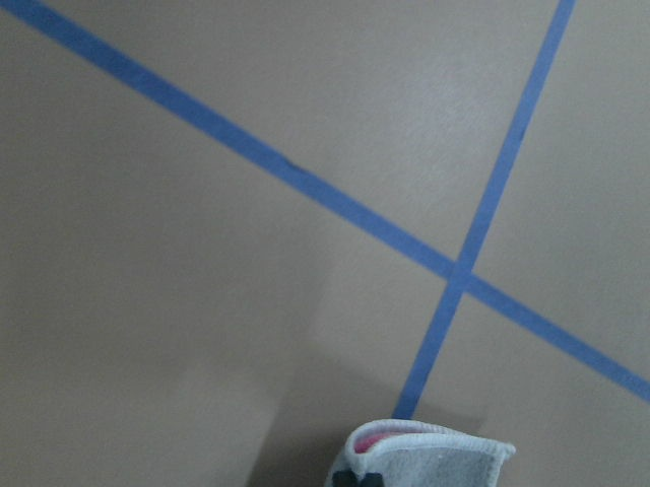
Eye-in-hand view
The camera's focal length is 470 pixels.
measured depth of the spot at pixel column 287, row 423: 20.0 cm
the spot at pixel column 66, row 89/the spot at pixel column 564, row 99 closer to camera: the spot at pixel column 66, row 89
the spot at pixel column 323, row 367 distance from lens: 20.7 cm
